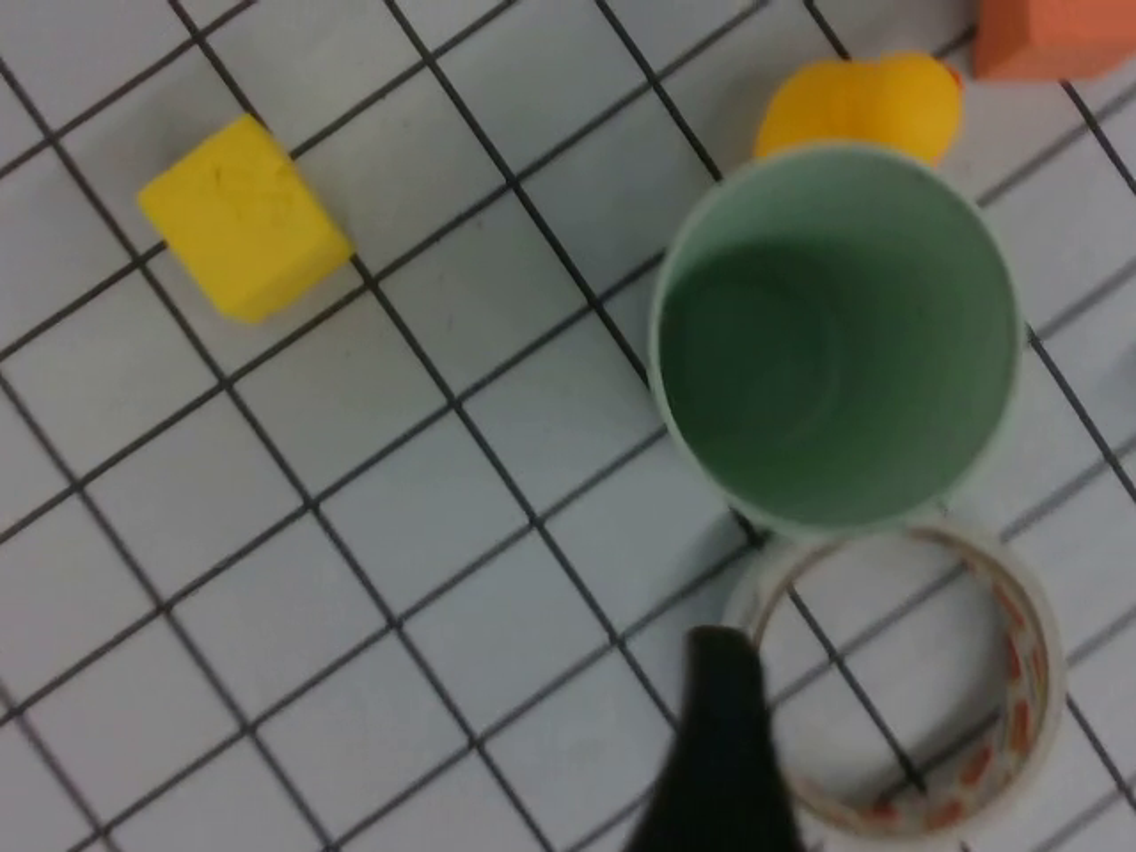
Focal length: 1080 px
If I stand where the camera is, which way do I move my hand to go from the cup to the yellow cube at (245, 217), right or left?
left
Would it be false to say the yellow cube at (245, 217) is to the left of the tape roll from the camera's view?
no
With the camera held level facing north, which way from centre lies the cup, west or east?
east
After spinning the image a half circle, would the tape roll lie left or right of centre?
left
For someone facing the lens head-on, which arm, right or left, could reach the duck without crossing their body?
left
